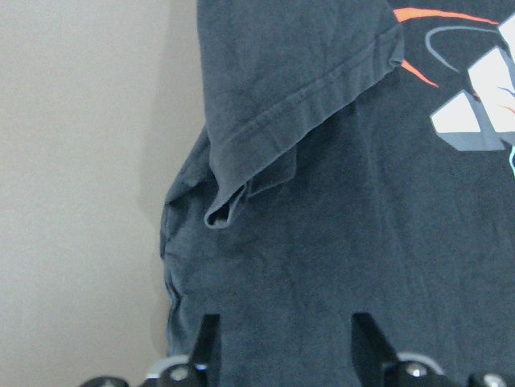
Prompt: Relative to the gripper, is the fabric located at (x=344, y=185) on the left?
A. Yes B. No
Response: B. No

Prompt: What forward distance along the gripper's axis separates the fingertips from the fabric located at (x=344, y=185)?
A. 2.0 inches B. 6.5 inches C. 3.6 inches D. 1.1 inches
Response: C. 3.6 inches

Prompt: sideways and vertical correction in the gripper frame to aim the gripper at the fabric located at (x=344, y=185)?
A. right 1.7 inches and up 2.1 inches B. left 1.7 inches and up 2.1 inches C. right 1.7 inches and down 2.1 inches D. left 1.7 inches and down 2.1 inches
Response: A. right 1.7 inches and up 2.1 inches

